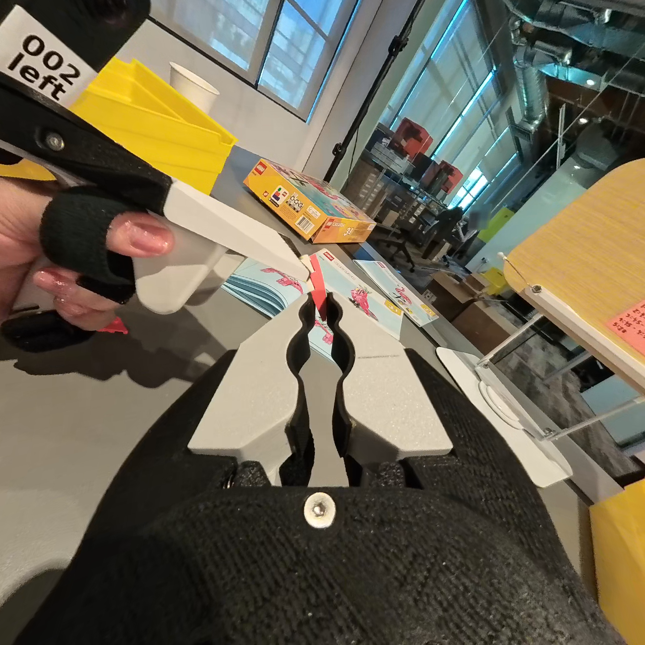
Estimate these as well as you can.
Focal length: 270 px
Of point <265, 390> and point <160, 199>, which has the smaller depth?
Point <265, 390>.
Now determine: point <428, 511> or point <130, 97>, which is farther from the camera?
Point <130, 97>.
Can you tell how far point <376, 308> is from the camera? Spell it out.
Four hundred sixty-four millimetres.
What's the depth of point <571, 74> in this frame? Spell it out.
Three thousand one hundred eighty-six millimetres.
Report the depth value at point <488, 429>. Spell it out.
Sixty-nine millimetres.
